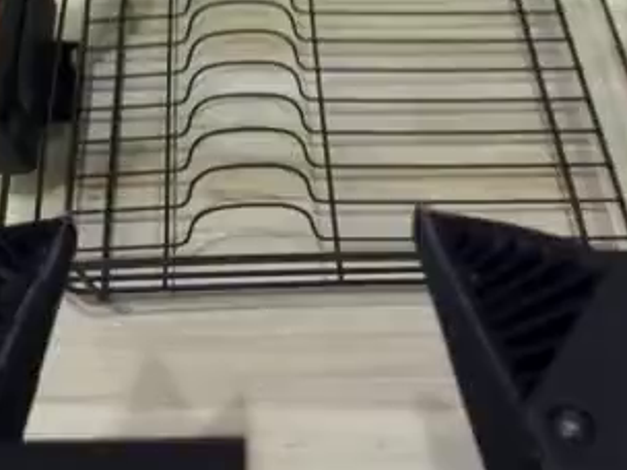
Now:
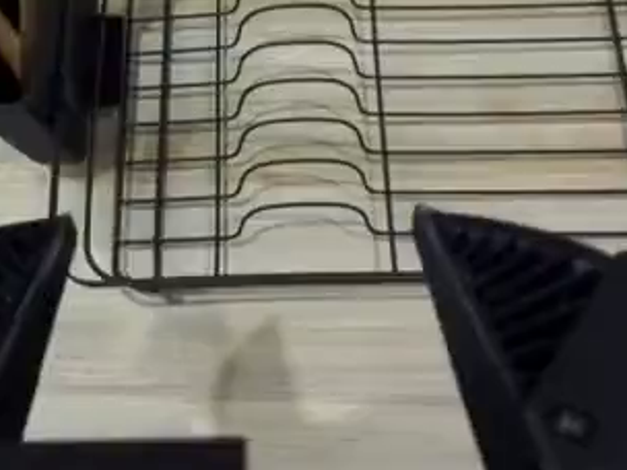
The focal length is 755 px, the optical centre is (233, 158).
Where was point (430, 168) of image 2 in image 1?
[371, 180]
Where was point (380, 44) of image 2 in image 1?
[322, 71]
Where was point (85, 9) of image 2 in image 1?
[42, 31]
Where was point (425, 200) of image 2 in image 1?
[368, 212]
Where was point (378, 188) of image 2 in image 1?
[323, 198]
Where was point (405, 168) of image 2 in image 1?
[348, 180]
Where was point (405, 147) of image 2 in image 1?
[347, 161]
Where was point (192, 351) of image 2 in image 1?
[139, 359]
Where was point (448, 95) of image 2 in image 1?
[386, 118]
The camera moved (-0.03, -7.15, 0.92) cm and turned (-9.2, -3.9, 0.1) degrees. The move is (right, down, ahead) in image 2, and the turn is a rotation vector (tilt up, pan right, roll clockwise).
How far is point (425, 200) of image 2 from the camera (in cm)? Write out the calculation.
Match in image 1: (368, 212)
Lens distortion: small
With the camera's turn undone = (368, 212) rotated by (9.2, 3.9, -0.1) degrees = (422, 90)
Parallax in y = 90 − 200 = -110 px
Pixels from centre = 90 − 158 = -68 px
Depth = (focal length × move down − pixels from centre × move ahead) ÷ parallax = (755 × (-7.15) − (-68) × 0.92) ÷ (-110) = (-5398.25 − (-62.56)) ÷ (-110) = -5335.69 ÷ (-110) = 48.5 cm
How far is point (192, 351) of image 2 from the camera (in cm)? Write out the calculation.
Match in image 1: (139, 359)
Lens distortion: small
With the camera's turn undone = (139, 359) rotated by (9.2, 3.9, -0.1) degrees = (193, 233)
Parallax in y = 233 − 351 = -118 px
Pixels from centre = 233 − 158 = 75 px
Depth = (focal length × move down − pixels from centre × move ahead) ÷ parallax = (755 × (-7.15) − 75 × 0.92) ÷ (-118) = (-5398.25 − 69) ÷ (-118) = -5467.25 ÷ (-118) = 46.3 cm
